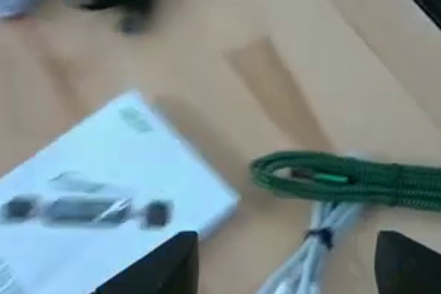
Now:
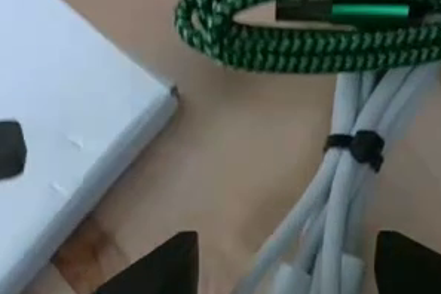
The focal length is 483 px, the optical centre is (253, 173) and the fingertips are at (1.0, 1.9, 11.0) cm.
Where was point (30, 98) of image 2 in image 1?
[176, 193]
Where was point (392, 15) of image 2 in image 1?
[340, 180]
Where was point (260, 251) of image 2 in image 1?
[270, 278]
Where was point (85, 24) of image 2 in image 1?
[206, 166]
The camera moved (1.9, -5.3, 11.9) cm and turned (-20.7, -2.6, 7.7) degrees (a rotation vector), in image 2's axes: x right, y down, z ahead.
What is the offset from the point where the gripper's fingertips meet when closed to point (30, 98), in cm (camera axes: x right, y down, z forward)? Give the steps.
Match in image 1: (176, 193)
Lens distortion: small
With the camera's turn undone = (176, 193) rotated by (20.7, 2.6, -7.7) degrees = (187, 23)
Shift in x = 187 − 30 = 157 px
Pixels from centre = 187 − 253 = -66 px
Depth = (focal length × move right − pixels from centre × move ahead) / shift = (483 × 1.9 − (-66) × 11.9) / 157 = (917.7 − (-785.4)) / 157 = 1703.1 / 157 = 10.8 cm
Right of the camera = (x − centre x) × depth / focal length = (30 − 253) × 10.8 / 483 = -5.0 cm
Down from the camera = (y − centre y) × depth / focal length = (98 − 173) × 10.8 / 483 = -1.7 cm
Offset = (right, down, depth) − fingertips = (-5.0, -1.7, 10.8) − (1.0, 1.9, 11.0) = (-6.0, -3.6, -0.2) cm
If I closed now, would that point be between the fingertips? no
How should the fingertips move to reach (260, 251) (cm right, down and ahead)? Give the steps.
Match in image 1: (270, 278)
Lens distortion: small
With the camera's turn undone = (270, 278) rotated by (20.7, 2.6, -7.7) degrees = (294, 97)
Shift in y = 97 − 251 = -154 px
Pixels from centre = 97 − 173 = -76 px
Depth = (focal length × move down − pixels from centre × move ahead) / shift = (483 × (-5.3) − (-76) × 11.9) / (-154) = (-2559.9 − (-904.4)) / (-154) = -1655.5 / (-154) = 10.8 cm
Right of the camera = (x − centre x) × depth / focal length = (260 − 253) × 10.8 / 483 = 0.2 cm
Down from the camera = (y − centre y) × depth / focal length = (251 − 173) × 10.8 / 483 = 1.7 cm
Offset = (right, down, depth) − fingertips = (0.2, 1.7, 10.8) − (1.0, 1.9, 11.0) = (-0.8, -0.2, -0.2) cm
If I closed now, would that point be between the fingertips? yes
